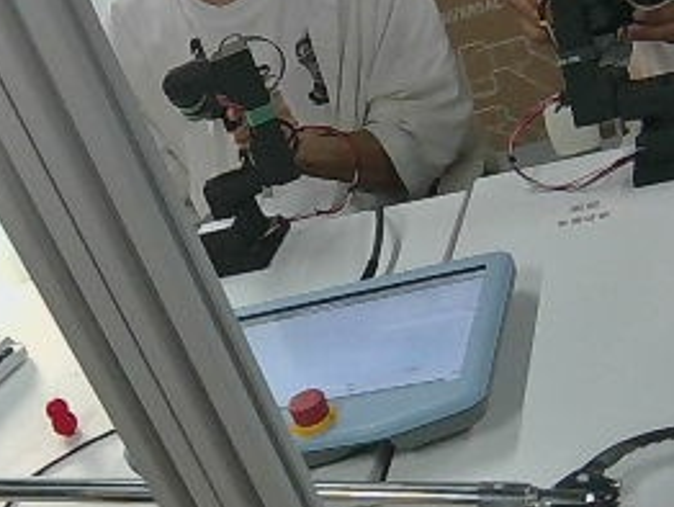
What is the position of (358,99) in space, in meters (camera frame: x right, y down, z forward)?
(0.027, -0.191, 1.507)

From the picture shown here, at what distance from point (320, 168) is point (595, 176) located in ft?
1.127

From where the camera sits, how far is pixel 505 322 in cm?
94.8

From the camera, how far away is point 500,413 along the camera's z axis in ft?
2.777

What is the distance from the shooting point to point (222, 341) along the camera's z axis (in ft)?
1.521

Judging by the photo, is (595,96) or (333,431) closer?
(333,431)

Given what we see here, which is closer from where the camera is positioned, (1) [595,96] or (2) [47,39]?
(2) [47,39]

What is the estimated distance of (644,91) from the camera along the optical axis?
105.5 centimetres

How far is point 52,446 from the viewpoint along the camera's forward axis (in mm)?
1026

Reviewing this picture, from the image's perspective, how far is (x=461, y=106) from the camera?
149.7cm

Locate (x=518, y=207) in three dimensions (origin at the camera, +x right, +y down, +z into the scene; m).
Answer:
(0.167, -0.042, 1.114)

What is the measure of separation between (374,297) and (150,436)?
0.522 metres

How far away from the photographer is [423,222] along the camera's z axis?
1.155 metres

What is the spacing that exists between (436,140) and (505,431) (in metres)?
0.712

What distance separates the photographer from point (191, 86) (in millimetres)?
1146

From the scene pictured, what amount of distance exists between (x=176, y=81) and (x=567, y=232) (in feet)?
1.295

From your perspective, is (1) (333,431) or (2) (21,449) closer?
(1) (333,431)

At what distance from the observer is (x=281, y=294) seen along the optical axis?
1123mm

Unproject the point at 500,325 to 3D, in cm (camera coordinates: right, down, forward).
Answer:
(12.1, 5.4, 89.5)

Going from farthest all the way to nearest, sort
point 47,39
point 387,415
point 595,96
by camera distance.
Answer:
point 595,96, point 387,415, point 47,39

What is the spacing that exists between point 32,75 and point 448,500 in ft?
1.418

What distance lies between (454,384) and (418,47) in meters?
0.747

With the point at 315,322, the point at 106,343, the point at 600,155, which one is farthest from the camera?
the point at 600,155
